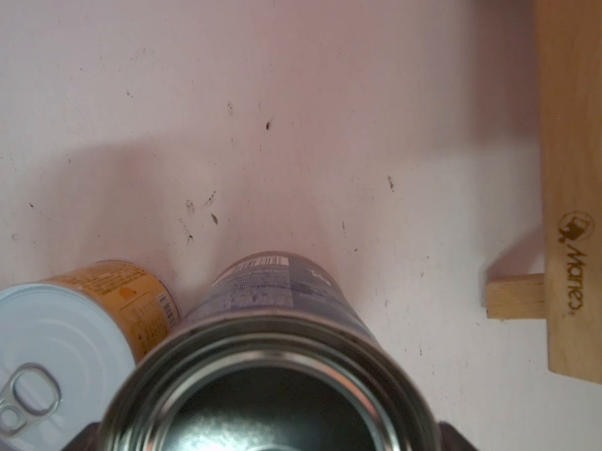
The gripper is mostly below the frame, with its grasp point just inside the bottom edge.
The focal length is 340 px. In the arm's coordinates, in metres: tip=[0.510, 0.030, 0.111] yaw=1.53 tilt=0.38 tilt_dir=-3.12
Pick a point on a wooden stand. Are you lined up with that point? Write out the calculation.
Wooden stand: at (569, 296)
Spot straight below the gripper: (277, 443)
Error right in the picture ≈ 0.111 m
Error up in the picture ≈ 0.032 m
Picture right, in the arm's axes = (cos(yaw), sin(yaw)) = (cos(1.53), sin(1.53)) = (0.041, 0.999)
Picture up, in the arm's axes = (-sin(yaw), cos(yaw)) = (-0.999, 0.041)
Move = error right × picture right + error up × picture up = 0.111 × (0.041, 0.999) + 0.032 × (-0.999, 0.041) = (-0.027, 0.112) m
Target = tip + move = (0.510, 0.030) + (-0.027, 0.112) = (0.483, 0.142) m
Length of the move = √((-0.027)² + 0.112²) = 0.115 m
Lined up (within 0.02 m)? 0.115 ≥ 0.02, so no
